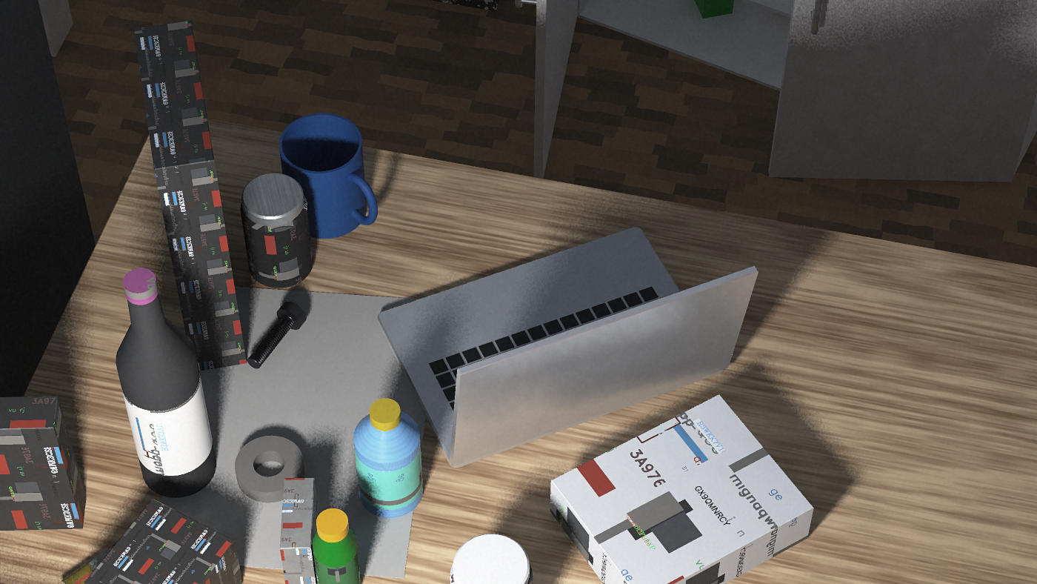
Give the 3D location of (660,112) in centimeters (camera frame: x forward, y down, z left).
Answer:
(333.3, -28.8, -22.7)

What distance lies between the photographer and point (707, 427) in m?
2.100

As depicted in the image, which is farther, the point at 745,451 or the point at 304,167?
the point at 304,167

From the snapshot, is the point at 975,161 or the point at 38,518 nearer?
the point at 38,518

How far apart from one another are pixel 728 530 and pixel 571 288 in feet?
1.217

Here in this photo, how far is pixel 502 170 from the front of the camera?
3253 millimetres

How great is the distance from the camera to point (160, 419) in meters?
2.003

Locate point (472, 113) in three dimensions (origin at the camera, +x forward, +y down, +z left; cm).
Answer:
(332.9, -28.5, 7.3)

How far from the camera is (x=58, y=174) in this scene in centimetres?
253.7

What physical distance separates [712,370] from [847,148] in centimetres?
108.0

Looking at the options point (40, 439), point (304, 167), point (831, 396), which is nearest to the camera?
point (40, 439)

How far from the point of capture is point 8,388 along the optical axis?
2.505 m

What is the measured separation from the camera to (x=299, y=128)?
230.4cm

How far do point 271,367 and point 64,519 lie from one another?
27.9 cm

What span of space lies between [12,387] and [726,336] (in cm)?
91.1

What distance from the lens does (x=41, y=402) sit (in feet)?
6.462

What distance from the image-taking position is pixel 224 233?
205.1 cm
